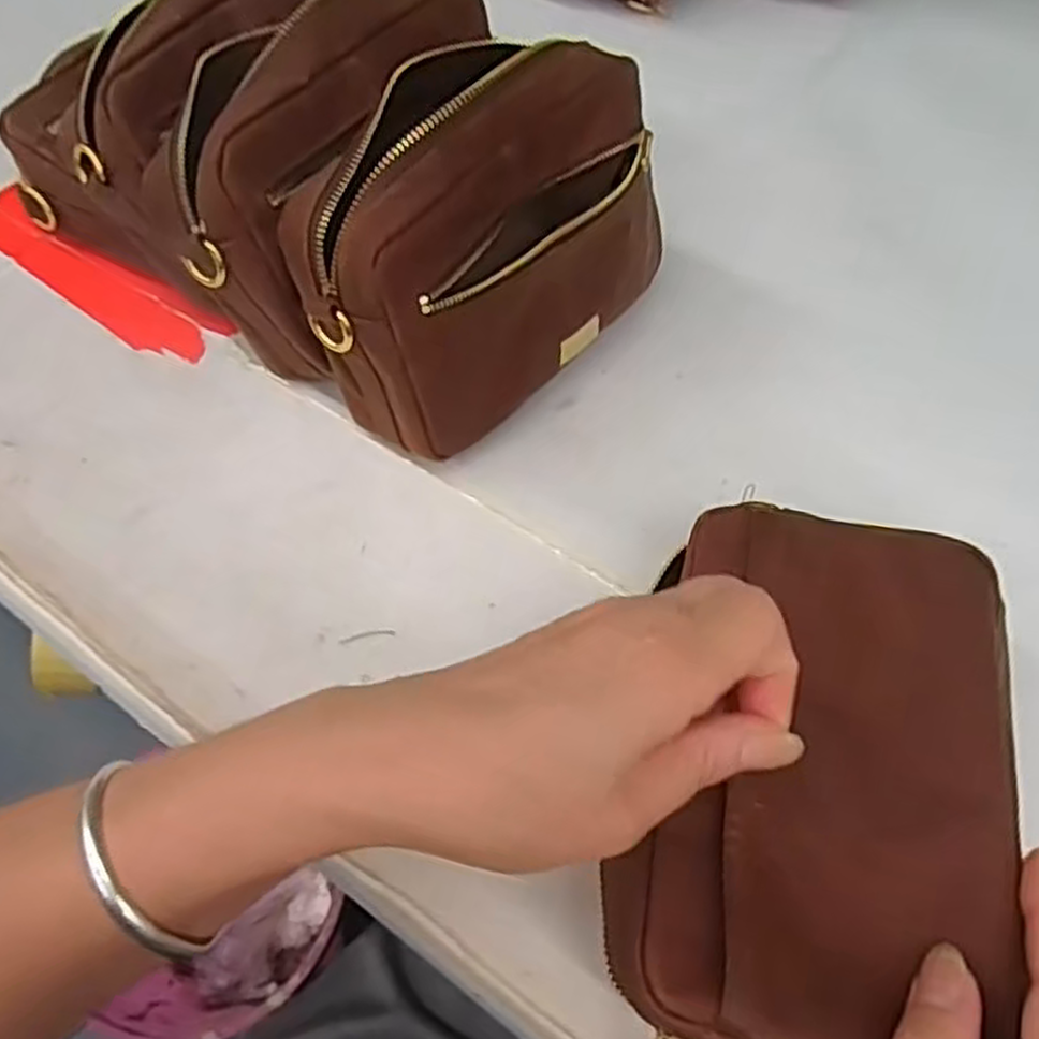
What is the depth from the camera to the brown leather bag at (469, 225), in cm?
40.3
